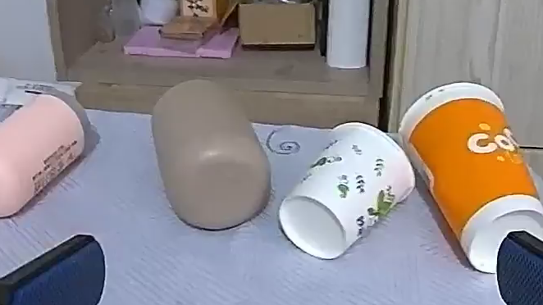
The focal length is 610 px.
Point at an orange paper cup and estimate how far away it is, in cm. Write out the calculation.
Location: (454, 129)
Edges: (433, 195), (520, 152)
Size in the image = sqrt((520 - 433)^2 + (195 - 152)^2) = 97 px
Actual size ≈ 6.8 cm
Distance from the camera = focal length * actual size / size in the image = 610 * 6.8 / 97 = 42.8 cm
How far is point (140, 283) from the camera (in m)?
0.36
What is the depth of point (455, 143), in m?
0.41
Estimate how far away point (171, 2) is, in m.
1.00
